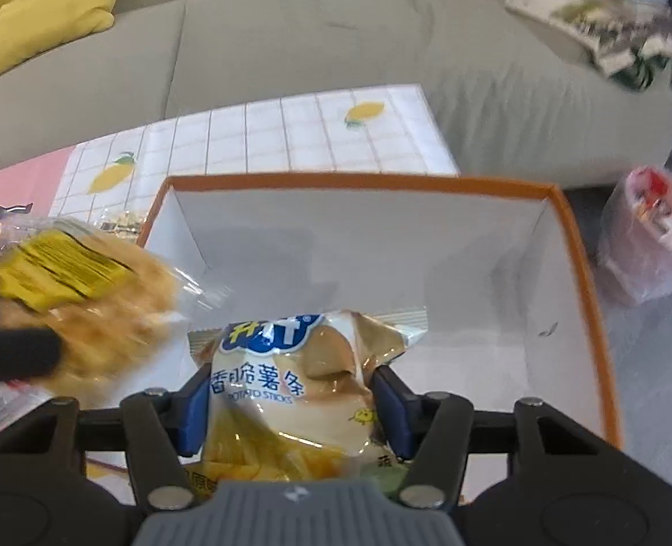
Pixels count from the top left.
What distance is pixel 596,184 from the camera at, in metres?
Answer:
0.782
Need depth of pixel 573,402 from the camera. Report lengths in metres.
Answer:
0.238
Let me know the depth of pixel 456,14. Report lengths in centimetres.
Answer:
69.4
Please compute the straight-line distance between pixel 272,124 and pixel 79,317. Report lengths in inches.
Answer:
17.2
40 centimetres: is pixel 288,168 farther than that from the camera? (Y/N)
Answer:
Y
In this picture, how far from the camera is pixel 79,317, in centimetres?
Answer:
14.3
